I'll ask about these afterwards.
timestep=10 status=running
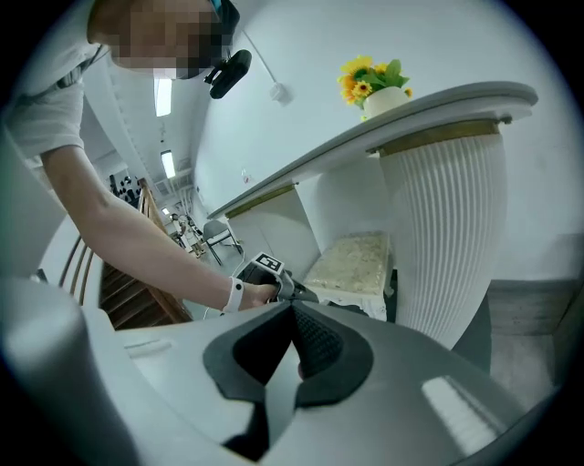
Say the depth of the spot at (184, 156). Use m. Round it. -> 2.7 m.
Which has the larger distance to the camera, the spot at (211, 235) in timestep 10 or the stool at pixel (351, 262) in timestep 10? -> The spot at (211, 235) in timestep 10.
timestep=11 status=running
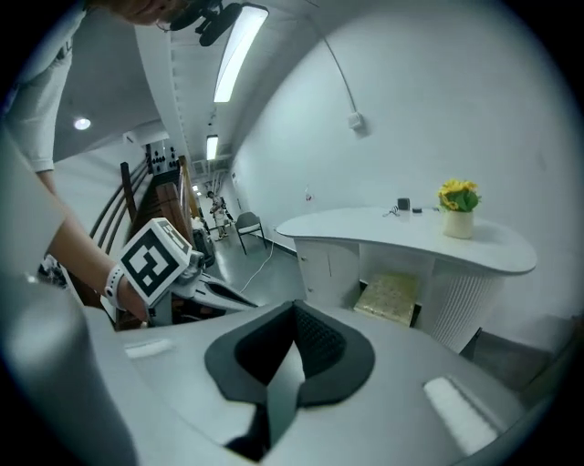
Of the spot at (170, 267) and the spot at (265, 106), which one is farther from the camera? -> The spot at (265, 106).
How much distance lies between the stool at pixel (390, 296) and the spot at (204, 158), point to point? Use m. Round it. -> 4.6 m.
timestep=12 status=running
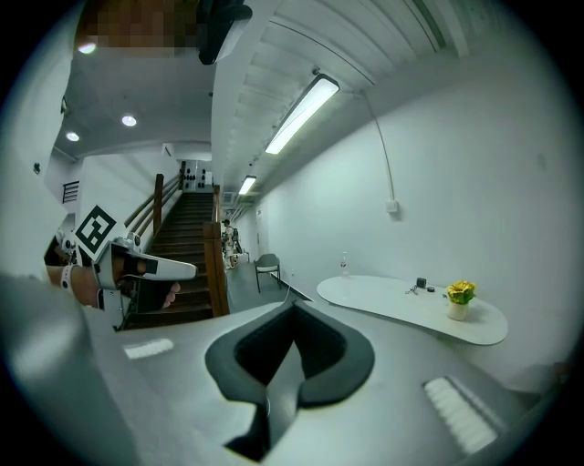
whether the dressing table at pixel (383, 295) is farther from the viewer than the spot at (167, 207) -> No.
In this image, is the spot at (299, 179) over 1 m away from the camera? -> Yes.
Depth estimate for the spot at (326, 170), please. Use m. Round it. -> 1.6 m.
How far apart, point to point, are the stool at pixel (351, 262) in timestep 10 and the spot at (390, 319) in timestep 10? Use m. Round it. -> 0.4 m.
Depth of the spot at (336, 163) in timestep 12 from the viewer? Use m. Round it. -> 1.5 m.
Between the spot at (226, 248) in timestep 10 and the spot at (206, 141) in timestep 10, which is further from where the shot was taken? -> The spot at (226, 248) in timestep 10.
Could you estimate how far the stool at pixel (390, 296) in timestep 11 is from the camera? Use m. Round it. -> 0.5 m.
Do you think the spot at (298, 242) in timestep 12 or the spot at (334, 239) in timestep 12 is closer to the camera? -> The spot at (334, 239) in timestep 12.
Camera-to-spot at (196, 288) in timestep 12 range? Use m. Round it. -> 1.6 m.
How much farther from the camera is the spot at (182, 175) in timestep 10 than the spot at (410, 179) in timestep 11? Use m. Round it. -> 2.5 m.
